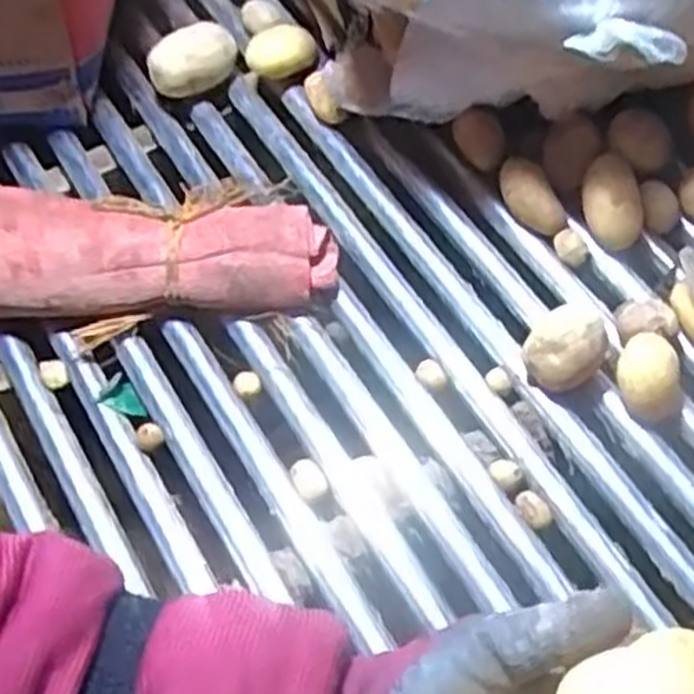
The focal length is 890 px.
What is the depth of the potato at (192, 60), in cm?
63.1
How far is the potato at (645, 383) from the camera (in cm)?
50.5
